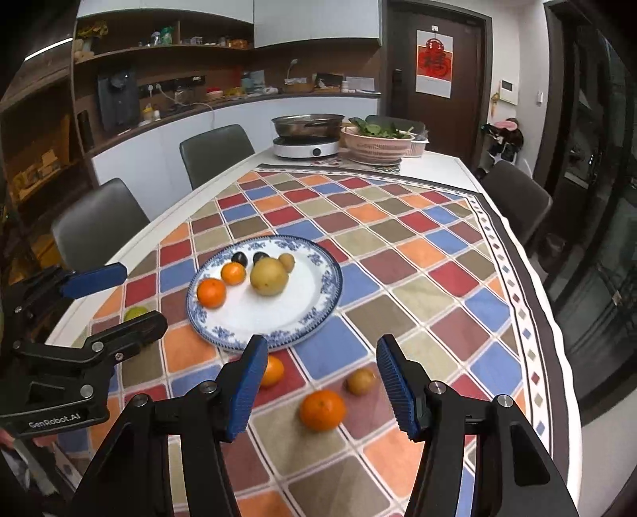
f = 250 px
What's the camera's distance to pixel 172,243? 16.7 in
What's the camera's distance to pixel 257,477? 6.2 in
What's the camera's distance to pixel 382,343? 4.4 in
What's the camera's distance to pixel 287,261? 13.2 in
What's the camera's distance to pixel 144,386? 8.3 in
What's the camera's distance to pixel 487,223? 18.7 in
